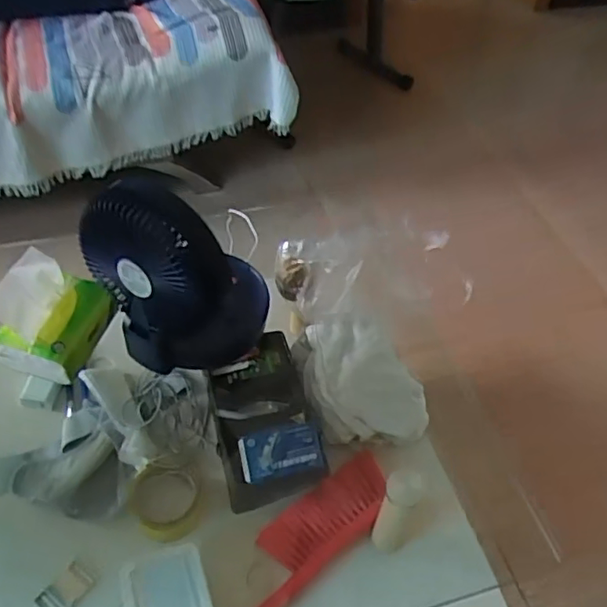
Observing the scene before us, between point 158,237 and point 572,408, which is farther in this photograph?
point 572,408

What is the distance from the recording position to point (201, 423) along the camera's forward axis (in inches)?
38.34

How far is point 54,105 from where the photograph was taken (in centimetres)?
152.8

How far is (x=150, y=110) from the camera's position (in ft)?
5.18

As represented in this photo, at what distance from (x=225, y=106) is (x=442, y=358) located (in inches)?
33.91

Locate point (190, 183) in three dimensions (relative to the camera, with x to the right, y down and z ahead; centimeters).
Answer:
(-33.6, -35.7, 184.0)

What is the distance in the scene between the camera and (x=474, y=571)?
2.596ft

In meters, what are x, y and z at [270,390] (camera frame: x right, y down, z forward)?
(-0.050, 0.134, 0.943)

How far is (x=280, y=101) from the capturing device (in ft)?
5.26

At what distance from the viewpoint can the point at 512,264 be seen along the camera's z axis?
1.39m

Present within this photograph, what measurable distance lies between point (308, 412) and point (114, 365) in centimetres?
35.4

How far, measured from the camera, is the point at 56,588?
0.80 meters

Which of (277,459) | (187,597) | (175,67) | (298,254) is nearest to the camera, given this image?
(187,597)

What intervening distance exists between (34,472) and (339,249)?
549mm

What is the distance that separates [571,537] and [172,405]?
788 mm

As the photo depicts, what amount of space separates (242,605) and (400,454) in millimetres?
312

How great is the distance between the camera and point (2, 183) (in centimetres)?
158.3

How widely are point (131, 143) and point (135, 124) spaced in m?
0.06

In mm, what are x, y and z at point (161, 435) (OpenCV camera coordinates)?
(-217, 202, 943)

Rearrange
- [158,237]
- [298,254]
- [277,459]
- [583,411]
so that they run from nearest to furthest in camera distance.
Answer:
[158,237] < [277,459] < [298,254] < [583,411]

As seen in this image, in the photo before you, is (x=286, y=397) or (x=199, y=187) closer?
(x=286, y=397)

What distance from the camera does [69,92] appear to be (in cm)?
151.6
